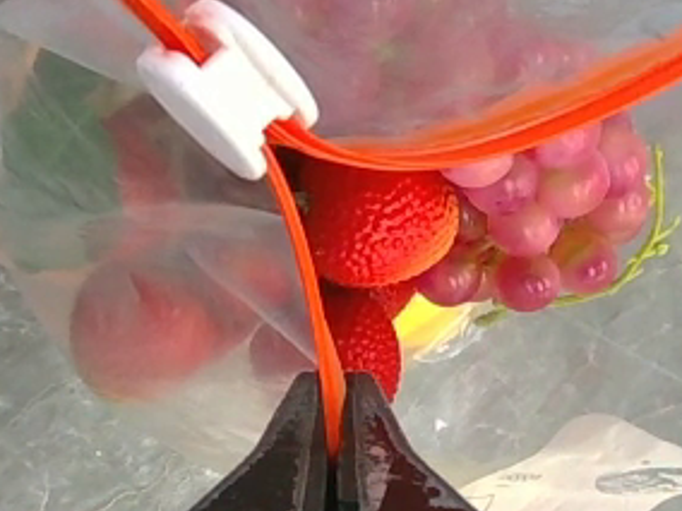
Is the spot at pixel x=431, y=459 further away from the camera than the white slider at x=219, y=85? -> yep
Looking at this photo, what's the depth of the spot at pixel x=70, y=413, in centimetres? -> The camera is 33.4 centimetres from the spot at pixel x=70, y=413.
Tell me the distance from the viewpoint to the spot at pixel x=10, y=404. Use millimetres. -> About 324 millimetres from the camera.
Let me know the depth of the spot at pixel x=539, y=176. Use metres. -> Somewhere near 0.218 metres.
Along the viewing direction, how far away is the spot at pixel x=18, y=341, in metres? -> Somewhere near 0.322 metres.
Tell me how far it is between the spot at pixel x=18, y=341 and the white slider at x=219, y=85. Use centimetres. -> It's about 21.5 centimetres.
